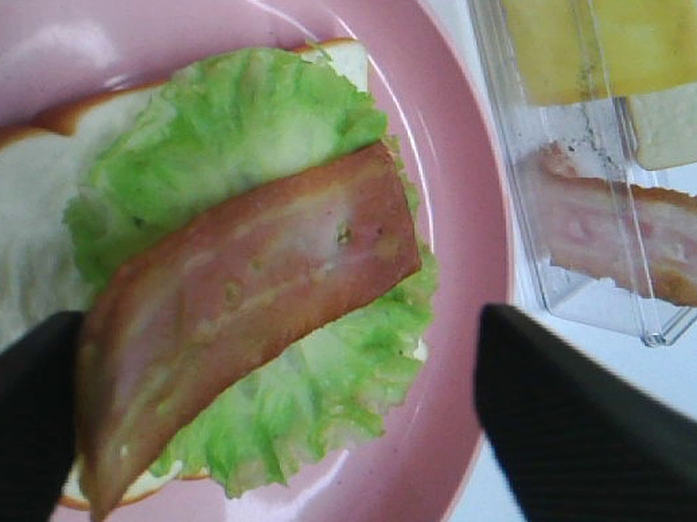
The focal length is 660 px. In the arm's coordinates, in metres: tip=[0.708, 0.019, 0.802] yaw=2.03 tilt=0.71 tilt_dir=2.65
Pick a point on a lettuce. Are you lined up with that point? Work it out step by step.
Lettuce: pixel (252, 116)
Spot straight below the gripper: (220, 333)
Gap right in the picture ≈ 0.024 m
Gap up in the picture ≈ 0.049 m
Picture right, in the arm's axes = (cos(yaw), sin(yaw)) = (cos(2.03), sin(2.03)) = (-0.443, 0.896)
Picture up, in the arm's axes = (-sin(yaw), cos(yaw)) = (-0.896, -0.443)
Move = gap right × picture right + gap up × picture up = 0.024 × (-0.443, 0.896) + 0.049 × (-0.896, -0.443) = (-0.055, 0.000) m
New position = tip + move = (0.708, 0.019) + (-0.055, 0.000) = (0.653, 0.019) m
Distance to move = √((-0.055)² + 0.000²) = 0.055 m
Lined up (within 0.02 m)? 0.055 ≥ 0.02, so no
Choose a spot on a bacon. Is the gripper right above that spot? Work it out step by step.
Bacon: pixel (294, 253)
Spot straight below the gripper: (220, 333)
Gap right in the picture ≈ 0.033 m
Gap up in the picture ≈ 0.014 m
Picture right, in the arm's axes = (cos(yaw), sin(yaw)) = (cos(2.03), sin(2.03)) = (-0.443, 0.896)
Picture up, in the arm's axes = (-sin(yaw), cos(yaw)) = (-0.896, -0.443)
Move = gap right × picture right + gap up × picture up = 0.033 × (-0.443, 0.896) + 0.014 × (-0.896, -0.443) = (-0.027, 0.023) m
New position = tip + move = (0.708, 0.019) + (-0.027, 0.023) = (0.681, 0.042) m
Distance to move = √((-0.027)² + 0.023²) = 0.035 m
Lined up (within 0.02 m)? 0.035 ≥ 0.02, so no
